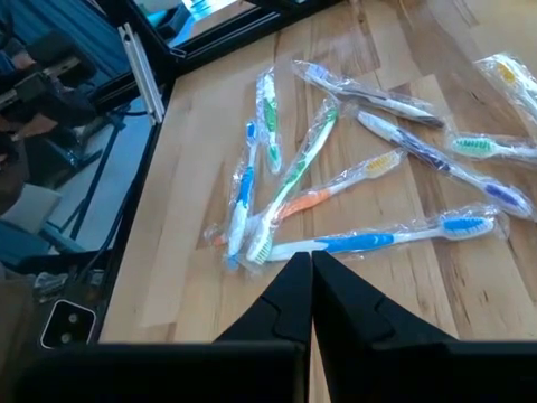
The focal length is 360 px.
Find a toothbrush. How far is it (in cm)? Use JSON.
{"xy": [459, 228], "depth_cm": 23.6}
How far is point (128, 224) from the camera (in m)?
0.426
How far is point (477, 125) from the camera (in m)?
0.288
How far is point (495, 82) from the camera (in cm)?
30.5
